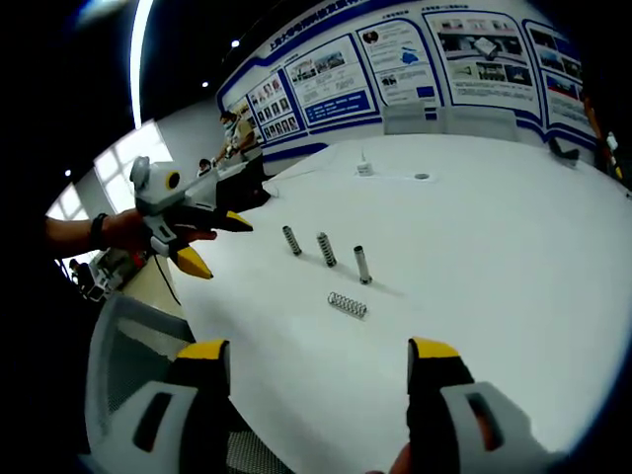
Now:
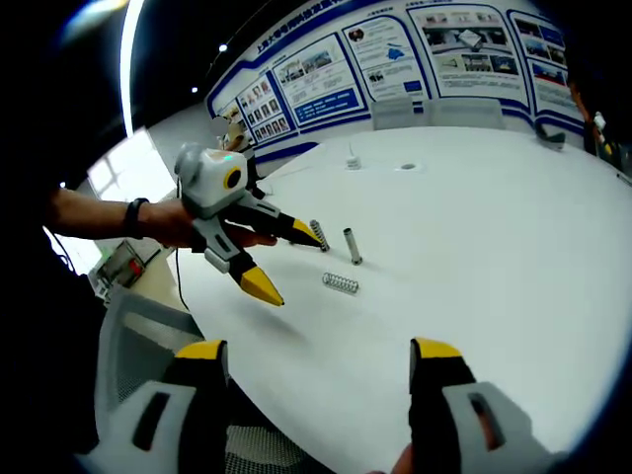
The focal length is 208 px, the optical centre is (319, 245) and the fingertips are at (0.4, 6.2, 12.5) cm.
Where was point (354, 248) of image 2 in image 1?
[363, 267]
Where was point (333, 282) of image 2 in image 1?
[339, 303]
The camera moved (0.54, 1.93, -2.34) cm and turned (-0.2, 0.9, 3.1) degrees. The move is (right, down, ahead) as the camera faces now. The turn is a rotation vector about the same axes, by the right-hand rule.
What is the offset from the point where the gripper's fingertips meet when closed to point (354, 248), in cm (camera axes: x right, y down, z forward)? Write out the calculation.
Same point in image 1: (363, 267)
Lens distortion: small
Without the rotation = (363, 267) rotated by (0.2, -0.9, -3.1) degrees = (361, 264)
Shift in y = 264 - 248 = 16 px
Pixels from centre = 264 - 245 = 19 px
Depth = (focal length × move down - pixels from centre × move ahead) / shift = (208 × 1.93 - 19 × (-2.34)) / 16 = (401.44 - (-44.46)) / 16 = 445.9 / 16 = 27.9 cm
Right of the camera = (x - centre x) × depth / focal length = (354 - 319) × 27.9 / 208 = 4.7 cm
Down from the camera = (y - centre y) × depth / focal length = (248 - 245) × 27.9 / 208 = 0.4 cm
From the fingertips = (right, down, depth) - fingertips = (4.7, 0.4, 27.9) - (0.4, 6.2, 12.5) = (4.3, -5.8, 15.4) cm
If I closed now, would that point be between the fingertips? no
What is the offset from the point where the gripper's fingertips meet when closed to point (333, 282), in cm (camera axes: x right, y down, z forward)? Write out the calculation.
Same point in image 1: (339, 303)
Lens distortion: small
Without the rotation = (339, 303) rotated by (0.2, -0.9, -3.1) degrees = (339, 301)
Shift in y = 301 - 282 = 19 px
Pixels from centre = 301 - 245 = 56 px
Depth = (focal length × move down - pixels from centre × move ahead) / shift = (208 × 1.93 - 56 × (-2.34)) / 19 = (401.44 - (-131.04)) / 19 = 532.48 / 19 = 28.0 cm
Right of the camera = (x - centre x) × depth / focal length = (333 - 319) × 28.0 / 208 = 1.9 cm
Down from the camera = (y - centre y) × depth / focal length = (282 - 245) × 28.0 / 208 = 5.0 cm
From the fingertips = (right, down, depth) - fingertips = (1.9, 5.0, 28.0) - (0.4, 6.2, 12.5) = (1.5, -1.2, 15.5) cm
If I closed now, would that point be between the fingertips? no
